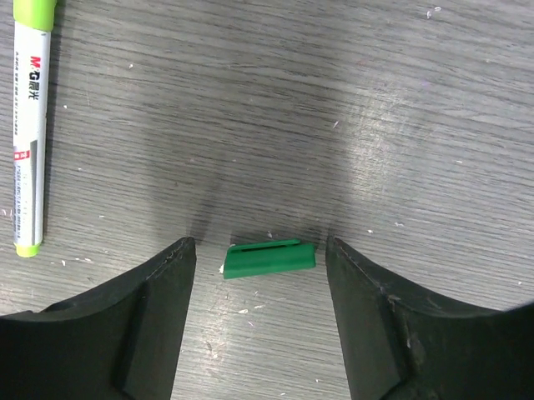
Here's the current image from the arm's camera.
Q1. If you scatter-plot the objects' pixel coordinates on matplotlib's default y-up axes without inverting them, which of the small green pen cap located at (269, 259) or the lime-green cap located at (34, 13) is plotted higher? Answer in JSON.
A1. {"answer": "the small green pen cap"}

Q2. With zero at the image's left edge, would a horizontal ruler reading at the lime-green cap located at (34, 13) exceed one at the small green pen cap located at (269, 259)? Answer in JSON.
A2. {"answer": "no"}

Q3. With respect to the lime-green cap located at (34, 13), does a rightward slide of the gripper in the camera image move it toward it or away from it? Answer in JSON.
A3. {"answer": "away from it"}

